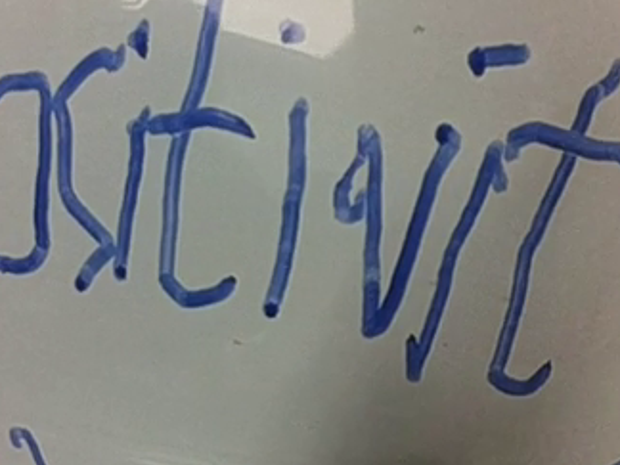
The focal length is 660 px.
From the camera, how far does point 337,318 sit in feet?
0.40

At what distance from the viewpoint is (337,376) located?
4.90 inches

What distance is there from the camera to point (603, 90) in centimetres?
10.1

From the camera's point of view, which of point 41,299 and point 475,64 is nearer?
point 475,64

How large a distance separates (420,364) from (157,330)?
52 mm

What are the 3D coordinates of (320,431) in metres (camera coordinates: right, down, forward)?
(0.002, 0.040, 0.129)

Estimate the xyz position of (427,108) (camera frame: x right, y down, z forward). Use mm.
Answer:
(19, -21, 106)

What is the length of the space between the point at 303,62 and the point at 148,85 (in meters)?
0.03

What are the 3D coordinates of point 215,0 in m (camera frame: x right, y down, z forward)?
(-0.016, -0.039, 0.106)

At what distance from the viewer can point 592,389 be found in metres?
0.12

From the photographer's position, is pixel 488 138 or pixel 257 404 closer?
pixel 488 138

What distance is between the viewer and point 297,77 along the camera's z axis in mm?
108

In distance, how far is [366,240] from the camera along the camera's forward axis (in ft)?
0.38

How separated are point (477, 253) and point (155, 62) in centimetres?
6.5

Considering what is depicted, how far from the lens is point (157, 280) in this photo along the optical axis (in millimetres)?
124

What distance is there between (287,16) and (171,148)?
3.1cm

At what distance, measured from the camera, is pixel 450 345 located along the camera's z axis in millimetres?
119

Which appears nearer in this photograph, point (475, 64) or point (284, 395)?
point (475, 64)

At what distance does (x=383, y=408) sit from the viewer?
0.12 m

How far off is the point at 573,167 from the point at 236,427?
83 millimetres

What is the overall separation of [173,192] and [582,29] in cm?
7.6
